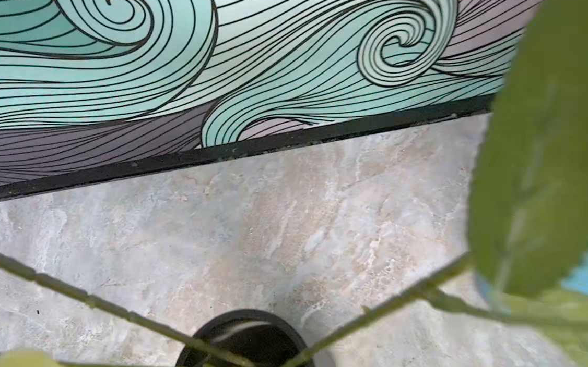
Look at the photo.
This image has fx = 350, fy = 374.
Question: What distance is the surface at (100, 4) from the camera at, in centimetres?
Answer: Around 35.3 centimetres.

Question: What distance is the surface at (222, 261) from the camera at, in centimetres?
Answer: Around 41.8 centimetres.

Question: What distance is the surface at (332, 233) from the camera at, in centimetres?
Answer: Around 42.0 centimetres.

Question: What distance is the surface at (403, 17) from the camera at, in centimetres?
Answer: Around 40.6 centimetres.

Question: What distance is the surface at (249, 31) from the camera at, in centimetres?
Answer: Around 39.6 centimetres.

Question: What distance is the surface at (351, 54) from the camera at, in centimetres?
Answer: Around 43.6 centimetres.

